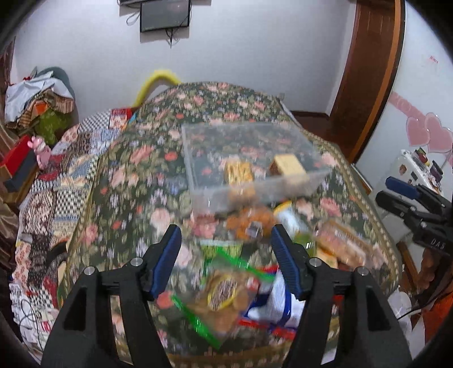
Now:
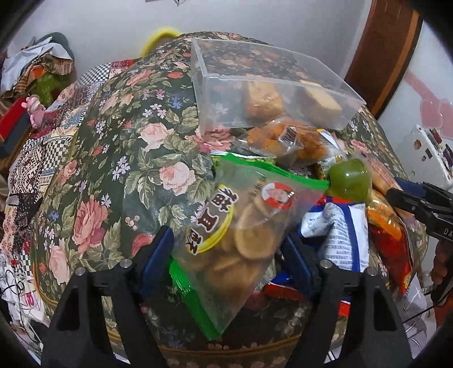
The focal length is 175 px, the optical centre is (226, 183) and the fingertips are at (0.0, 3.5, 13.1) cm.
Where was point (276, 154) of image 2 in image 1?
[243, 241]
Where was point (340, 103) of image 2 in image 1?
[308, 174]
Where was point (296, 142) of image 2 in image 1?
[257, 233]
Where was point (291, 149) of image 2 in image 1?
[254, 238]
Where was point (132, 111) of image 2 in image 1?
[140, 196]
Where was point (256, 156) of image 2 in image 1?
[231, 241]
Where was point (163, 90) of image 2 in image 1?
[162, 174]
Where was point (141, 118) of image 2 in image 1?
[149, 205]
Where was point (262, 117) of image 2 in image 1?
[239, 203]
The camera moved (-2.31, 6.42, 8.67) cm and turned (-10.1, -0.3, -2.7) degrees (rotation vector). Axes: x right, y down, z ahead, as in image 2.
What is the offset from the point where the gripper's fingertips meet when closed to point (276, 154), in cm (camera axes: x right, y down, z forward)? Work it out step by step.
Match in image 1: (243, 241)
Lens distortion: small
Corrected for the turn = (243, 241) rotated by (10.1, 0.3, 2.7) degrees = (241, 209)
Shift in y = 209 - 154 = 55 px
Pixels from centre = 209 - 183 = 26 px
Depth = (focal length * move down - pixels from centre * move ahead) / shift = (175 * 6.42 - 26 * 8.67) / 55 = (1123.5 - 225.42) / 55 = 898.08 / 55 = 16.3 cm
Right of the camera ≈ 4.8 cm
Down from the camera ≈ -2.8 cm
Offset = (right, down, depth) - fingertips = (4.8, -2.8, 16.3) - (0.0, 3.5, 13.1) = (4.8, -6.3, 3.2) cm
Would closing now pinch that exact spot? no
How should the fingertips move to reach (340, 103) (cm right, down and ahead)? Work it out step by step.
Match in image 1: (308, 174)
Lens distortion: too large to triangulate
Depth ≈ 18.9 cm
Right of the camera ≈ 16.0 cm
Down from the camera ≈ -11.3 cm
Offset = (right, down, depth) - fingertips = (16.0, -11.3, 18.9) - (0.0, 3.5, 13.1) = (16.0, -14.8, 5.8) cm
Would closing now pinch that exact spot? no
